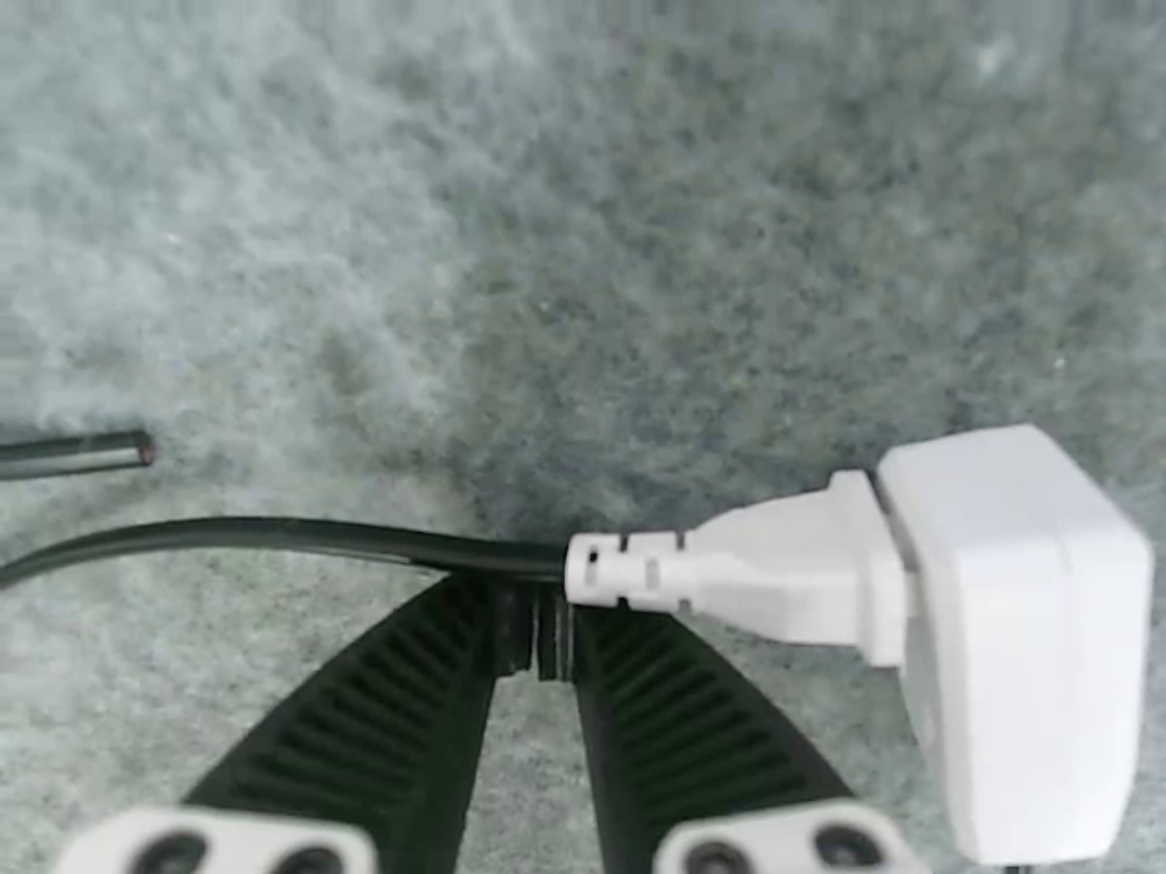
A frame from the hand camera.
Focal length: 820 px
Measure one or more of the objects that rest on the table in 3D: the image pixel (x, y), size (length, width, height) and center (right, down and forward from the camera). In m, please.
1. white power adapter: [1010, 598], [0.060, 0.045, 0.030], [0.032, 0.028, 0.105] m

